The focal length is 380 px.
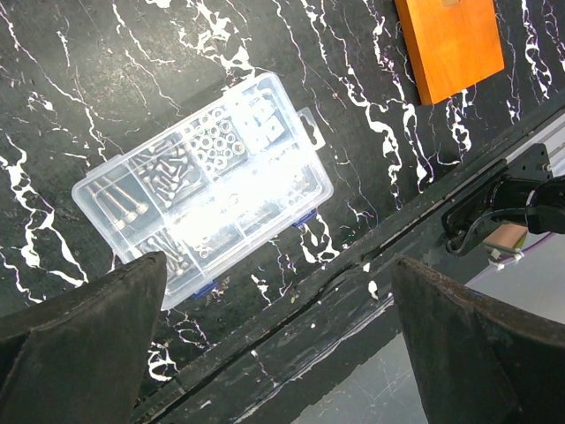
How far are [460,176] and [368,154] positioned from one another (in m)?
0.150

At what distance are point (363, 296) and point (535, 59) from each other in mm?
399

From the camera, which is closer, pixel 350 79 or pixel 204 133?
pixel 204 133

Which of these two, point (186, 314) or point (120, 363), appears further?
point (186, 314)

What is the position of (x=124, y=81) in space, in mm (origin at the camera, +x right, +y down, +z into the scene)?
(-139, -115, 336)

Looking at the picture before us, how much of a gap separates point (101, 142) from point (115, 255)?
105mm

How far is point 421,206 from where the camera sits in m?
0.490

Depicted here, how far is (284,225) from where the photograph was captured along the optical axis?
1.218ft

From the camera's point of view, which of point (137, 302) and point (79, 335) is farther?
point (137, 302)

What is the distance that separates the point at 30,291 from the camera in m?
0.338

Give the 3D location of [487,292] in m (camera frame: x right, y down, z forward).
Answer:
(0.308, 0.121, 0.567)

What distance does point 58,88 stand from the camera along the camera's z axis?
0.318 meters

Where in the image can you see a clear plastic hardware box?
(203,190)

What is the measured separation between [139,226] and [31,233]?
0.316 feet

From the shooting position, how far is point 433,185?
0.490 meters

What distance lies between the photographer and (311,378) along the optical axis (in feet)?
1.543

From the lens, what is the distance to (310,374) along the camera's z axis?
468mm

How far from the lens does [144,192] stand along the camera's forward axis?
12.81 inches
